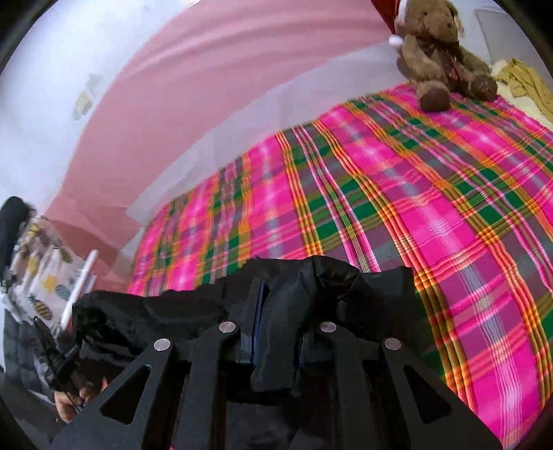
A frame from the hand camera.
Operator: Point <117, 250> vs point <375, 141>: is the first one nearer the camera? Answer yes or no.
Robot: no
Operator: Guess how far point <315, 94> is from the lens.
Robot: It's roughly 60.8 cm from the lens.
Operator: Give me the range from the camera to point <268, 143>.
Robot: 70.3 cm.
